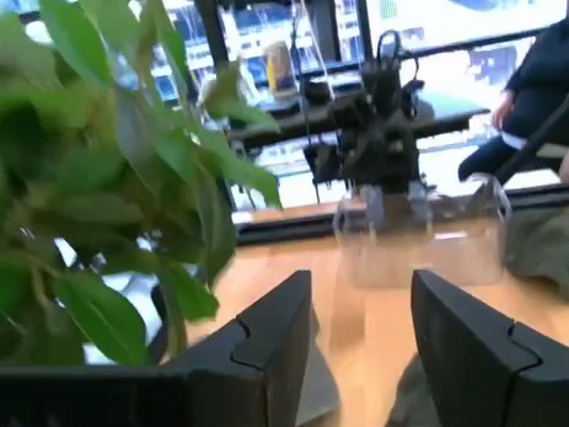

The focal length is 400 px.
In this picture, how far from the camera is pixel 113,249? about 7.4 in
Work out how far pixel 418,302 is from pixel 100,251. about 5.7 in
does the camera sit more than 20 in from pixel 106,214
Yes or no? no
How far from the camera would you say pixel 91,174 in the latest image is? about 6.7 in
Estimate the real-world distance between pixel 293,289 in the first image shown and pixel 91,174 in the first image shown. about 4.7 in
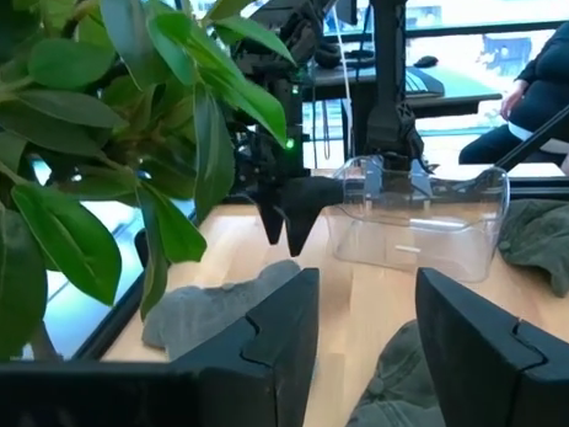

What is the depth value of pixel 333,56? about 45.0 in
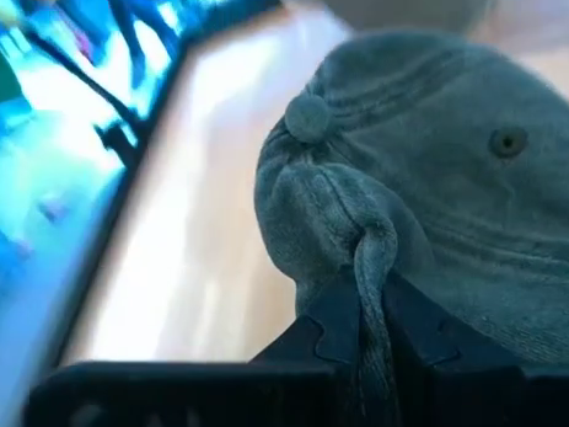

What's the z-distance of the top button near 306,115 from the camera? about 5.0 in
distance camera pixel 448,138 about 5.1 in
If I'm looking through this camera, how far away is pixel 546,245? about 4.5 in
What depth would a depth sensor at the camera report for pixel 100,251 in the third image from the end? about 7.3 in
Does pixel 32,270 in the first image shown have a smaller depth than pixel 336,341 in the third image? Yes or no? no
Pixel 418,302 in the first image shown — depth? about 3.7 in
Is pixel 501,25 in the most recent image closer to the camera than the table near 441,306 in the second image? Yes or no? no
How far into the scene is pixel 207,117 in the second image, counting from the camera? about 5.6 in
